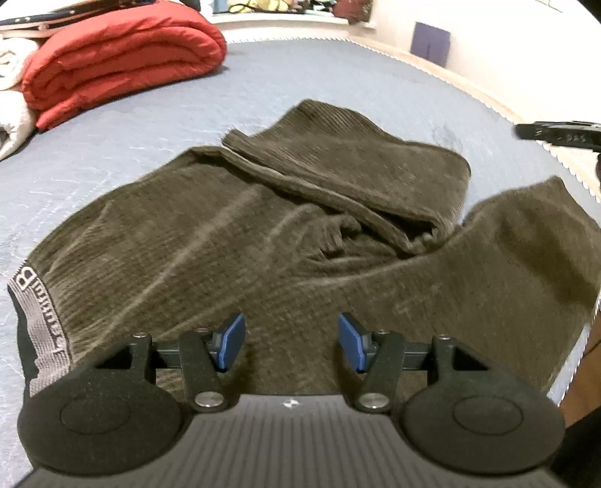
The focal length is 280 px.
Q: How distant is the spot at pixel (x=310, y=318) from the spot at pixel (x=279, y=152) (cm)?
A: 20.6
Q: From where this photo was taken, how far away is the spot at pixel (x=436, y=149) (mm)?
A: 369
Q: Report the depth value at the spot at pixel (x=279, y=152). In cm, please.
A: 32.0
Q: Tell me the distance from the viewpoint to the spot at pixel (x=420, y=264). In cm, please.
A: 23.2
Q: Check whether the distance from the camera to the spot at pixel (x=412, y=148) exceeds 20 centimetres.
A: Yes.
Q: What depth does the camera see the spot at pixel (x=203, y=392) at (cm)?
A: 6.2
